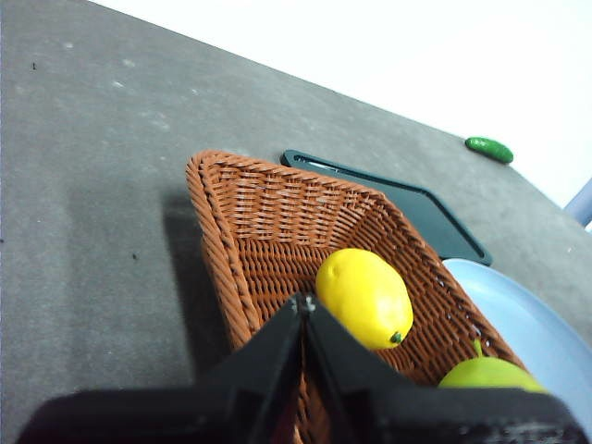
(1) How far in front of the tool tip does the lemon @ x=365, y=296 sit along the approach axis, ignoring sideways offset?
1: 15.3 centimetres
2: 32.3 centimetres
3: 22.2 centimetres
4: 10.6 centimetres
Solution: 4: 10.6 centimetres
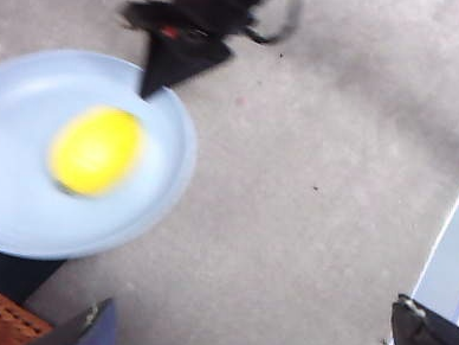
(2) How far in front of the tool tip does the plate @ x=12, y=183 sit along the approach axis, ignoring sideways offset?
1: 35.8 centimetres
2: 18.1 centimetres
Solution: 1: 35.8 centimetres
